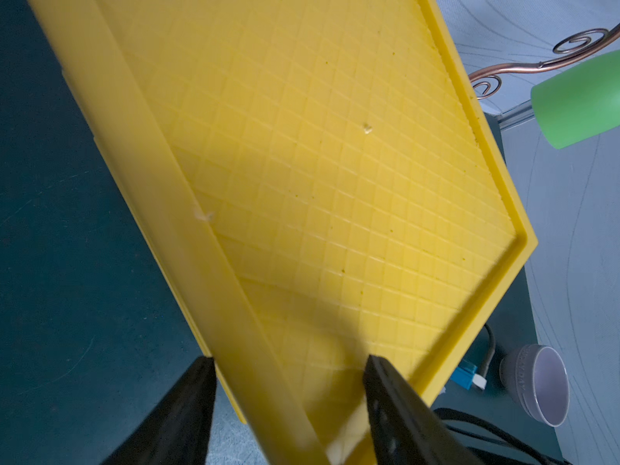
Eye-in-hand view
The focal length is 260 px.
> is the spot at pixel (x=321, y=224) nearer to camera compared to the spot at pixel (x=243, y=356)
no
> What's the camera depth reading for the spot at pixel (x=360, y=190)? Answer in m.
Estimated at 0.111 metres.
> How do the spot at pixel (x=349, y=448) and the spot at pixel (x=228, y=355) compare, which is closer to the camera?
It looks like the spot at pixel (x=228, y=355) is nearer.
> What is the depth value of the spot at pixel (x=311, y=52)? Answer in m.
I'd say 0.108 metres.
> The spot at pixel (x=124, y=361) is how far from the camera? Answer in m.
Approximately 0.228 metres.
